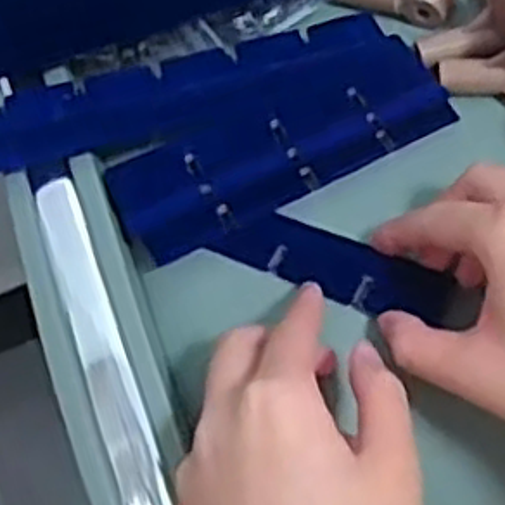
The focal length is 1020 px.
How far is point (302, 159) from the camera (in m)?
0.400
